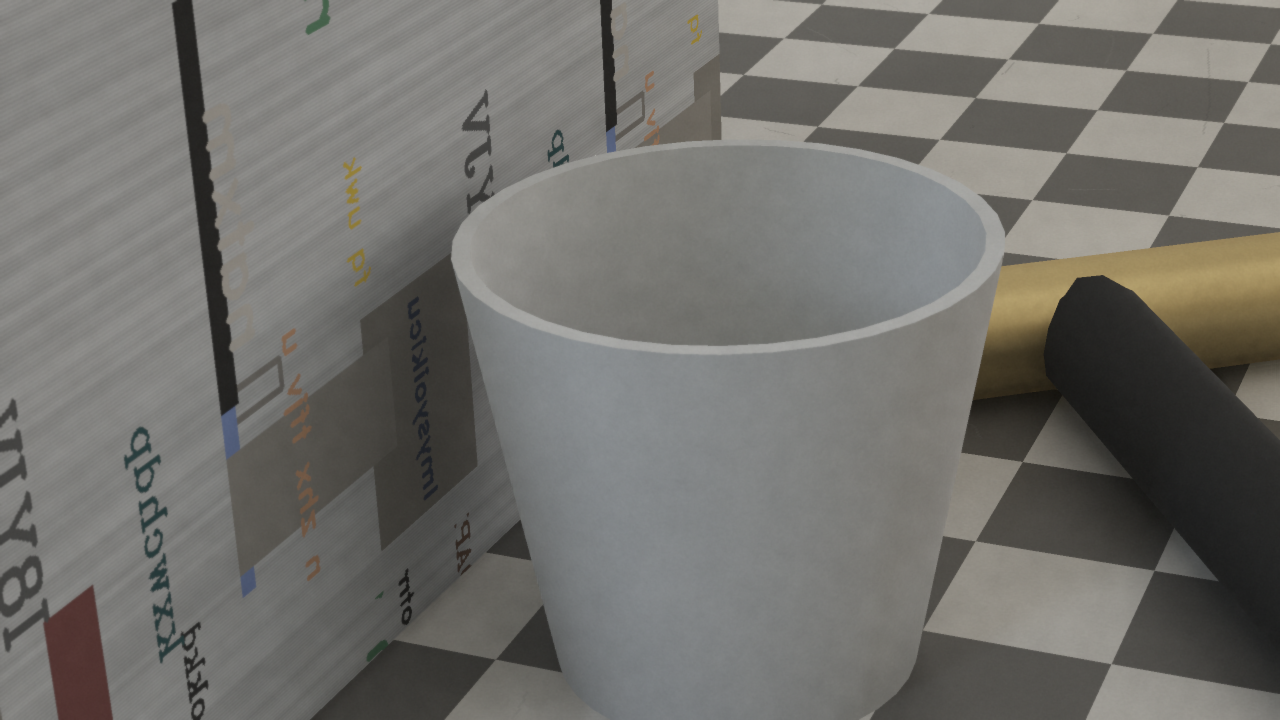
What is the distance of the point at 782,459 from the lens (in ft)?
1.271

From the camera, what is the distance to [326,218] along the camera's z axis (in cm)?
41.1

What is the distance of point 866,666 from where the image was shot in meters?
0.420

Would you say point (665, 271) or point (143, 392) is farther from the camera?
point (665, 271)

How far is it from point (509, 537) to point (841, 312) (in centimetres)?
8.0

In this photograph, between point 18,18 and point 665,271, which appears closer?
point 18,18

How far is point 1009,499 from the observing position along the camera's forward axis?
49.2cm

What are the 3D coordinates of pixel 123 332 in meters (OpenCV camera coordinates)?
(-0.073, -0.004, 0.366)

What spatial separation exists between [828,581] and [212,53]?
125 mm

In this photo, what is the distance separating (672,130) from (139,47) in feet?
0.602

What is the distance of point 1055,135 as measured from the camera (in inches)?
26.30

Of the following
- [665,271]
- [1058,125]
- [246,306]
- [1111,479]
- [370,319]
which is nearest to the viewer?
[246,306]

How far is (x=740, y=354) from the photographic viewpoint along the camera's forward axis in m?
0.376

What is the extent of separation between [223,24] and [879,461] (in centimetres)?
11.8

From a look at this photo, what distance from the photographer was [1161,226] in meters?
0.611

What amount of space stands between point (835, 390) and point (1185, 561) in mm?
116

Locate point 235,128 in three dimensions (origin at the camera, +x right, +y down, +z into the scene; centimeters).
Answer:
(-6.0, -3.4, 38.4)

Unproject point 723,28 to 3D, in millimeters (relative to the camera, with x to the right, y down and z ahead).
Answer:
(25, -97, 758)

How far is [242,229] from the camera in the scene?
1.278 ft

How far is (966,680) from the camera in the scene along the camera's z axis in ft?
1.430

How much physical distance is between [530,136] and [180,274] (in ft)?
0.355

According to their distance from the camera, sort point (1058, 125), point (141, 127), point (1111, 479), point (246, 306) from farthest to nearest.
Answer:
point (1058, 125)
point (1111, 479)
point (246, 306)
point (141, 127)

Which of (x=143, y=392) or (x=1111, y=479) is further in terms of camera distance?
(x=1111, y=479)
